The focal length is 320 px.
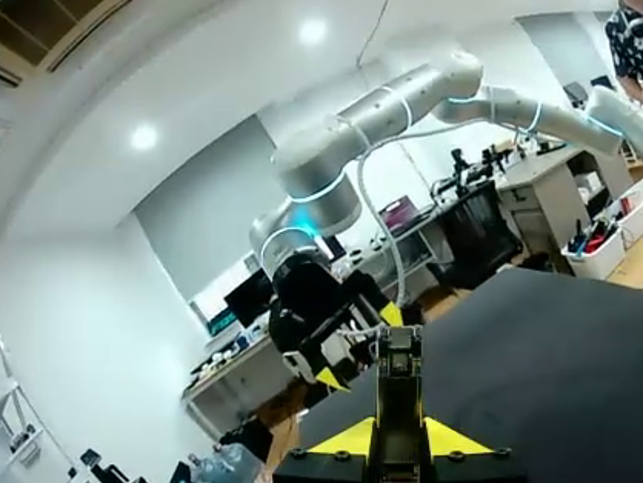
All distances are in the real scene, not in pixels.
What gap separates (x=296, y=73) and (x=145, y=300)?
2.630 metres

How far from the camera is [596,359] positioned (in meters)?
0.301

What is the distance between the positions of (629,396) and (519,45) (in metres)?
4.639

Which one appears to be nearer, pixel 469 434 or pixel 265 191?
pixel 469 434

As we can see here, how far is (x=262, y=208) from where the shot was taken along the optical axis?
3.281 meters

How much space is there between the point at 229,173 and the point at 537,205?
9.262 feet

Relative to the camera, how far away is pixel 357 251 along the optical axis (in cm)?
284.3

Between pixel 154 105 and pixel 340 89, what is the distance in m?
1.975

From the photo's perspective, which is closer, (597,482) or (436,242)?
(597,482)

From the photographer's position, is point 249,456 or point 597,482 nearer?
point 597,482

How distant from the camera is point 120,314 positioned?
2515 millimetres

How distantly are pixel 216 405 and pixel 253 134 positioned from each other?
277.7cm

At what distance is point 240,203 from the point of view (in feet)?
10.769

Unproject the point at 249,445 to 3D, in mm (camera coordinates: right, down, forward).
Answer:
(-647, 1527, 2135)

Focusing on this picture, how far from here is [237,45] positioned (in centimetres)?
193.0

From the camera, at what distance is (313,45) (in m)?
2.464

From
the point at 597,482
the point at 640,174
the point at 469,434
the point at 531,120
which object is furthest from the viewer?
the point at 640,174

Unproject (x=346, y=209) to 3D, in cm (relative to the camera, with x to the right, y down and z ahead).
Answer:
(4.1, -5.3, 54.0)

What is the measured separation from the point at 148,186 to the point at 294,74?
1825mm

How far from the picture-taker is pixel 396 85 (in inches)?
20.84

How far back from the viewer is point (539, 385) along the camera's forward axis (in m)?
0.343

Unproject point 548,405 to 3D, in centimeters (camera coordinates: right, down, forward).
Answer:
(28.6, 20.6, 30.0)

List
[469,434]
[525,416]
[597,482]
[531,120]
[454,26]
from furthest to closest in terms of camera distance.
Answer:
[454,26]
[531,120]
[469,434]
[525,416]
[597,482]
